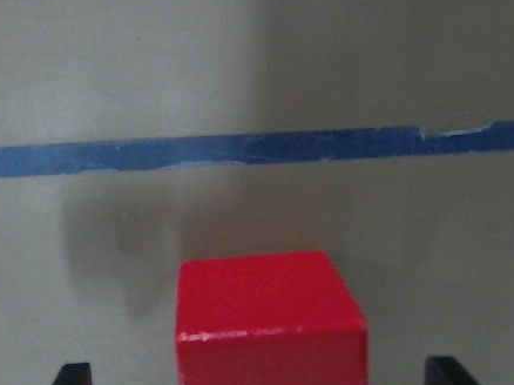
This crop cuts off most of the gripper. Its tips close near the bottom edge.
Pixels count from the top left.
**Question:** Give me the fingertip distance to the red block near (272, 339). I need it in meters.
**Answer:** The separation between the fingertips and the red block near (272, 339) measures 0.029 m.

